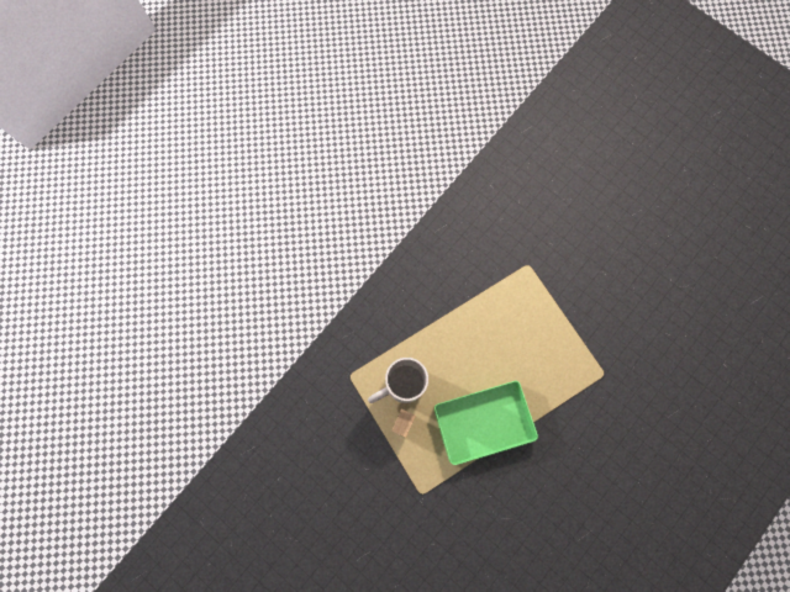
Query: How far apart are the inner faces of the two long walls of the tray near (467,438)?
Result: around 0.099 m
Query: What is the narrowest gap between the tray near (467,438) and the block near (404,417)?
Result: around 0.034 m
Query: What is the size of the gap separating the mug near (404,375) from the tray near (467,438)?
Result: around 0.029 m
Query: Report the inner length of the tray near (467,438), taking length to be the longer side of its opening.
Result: around 0.147 m
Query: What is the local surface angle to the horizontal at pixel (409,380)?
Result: around 0 deg
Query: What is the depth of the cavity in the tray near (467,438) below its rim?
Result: around 0.029 m
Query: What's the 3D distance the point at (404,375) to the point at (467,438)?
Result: around 0.150 m
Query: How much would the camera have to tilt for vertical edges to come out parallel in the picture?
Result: around 78 deg
